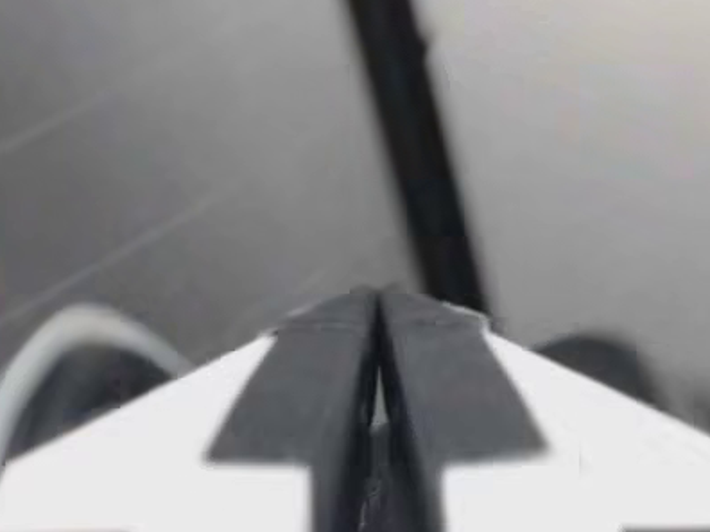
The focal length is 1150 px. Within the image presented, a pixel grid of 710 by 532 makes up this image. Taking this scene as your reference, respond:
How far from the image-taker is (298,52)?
0.376 m

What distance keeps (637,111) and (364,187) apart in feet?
0.452

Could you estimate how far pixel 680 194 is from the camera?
508 mm

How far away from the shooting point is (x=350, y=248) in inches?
16.25

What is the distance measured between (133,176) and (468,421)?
296 mm

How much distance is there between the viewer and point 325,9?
377 millimetres

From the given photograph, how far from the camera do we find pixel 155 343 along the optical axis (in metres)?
0.382

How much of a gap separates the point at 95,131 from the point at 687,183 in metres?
0.277

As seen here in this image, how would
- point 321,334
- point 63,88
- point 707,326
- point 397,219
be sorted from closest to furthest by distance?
point 321,334 → point 63,88 → point 397,219 → point 707,326

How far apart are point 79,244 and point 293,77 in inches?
3.46

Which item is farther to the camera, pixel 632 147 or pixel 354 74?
pixel 632 147

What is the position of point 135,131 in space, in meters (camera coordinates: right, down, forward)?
(-0.068, -0.042, 0.355)

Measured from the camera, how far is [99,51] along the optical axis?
34.1 centimetres

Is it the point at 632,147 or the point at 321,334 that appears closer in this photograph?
the point at 321,334

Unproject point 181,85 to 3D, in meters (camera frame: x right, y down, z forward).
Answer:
(-0.054, -0.057, 0.359)

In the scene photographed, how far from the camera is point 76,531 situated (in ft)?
0.204

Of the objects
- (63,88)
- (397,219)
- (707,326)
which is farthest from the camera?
(707,326)

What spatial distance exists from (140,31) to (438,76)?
0.109 metres

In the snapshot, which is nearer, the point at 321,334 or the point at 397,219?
the point at 321,334

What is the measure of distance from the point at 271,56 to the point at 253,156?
34mm

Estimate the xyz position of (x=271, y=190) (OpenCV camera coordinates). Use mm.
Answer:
(-28, -25, 388)

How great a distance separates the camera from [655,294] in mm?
519

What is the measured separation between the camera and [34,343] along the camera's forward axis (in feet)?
1.163
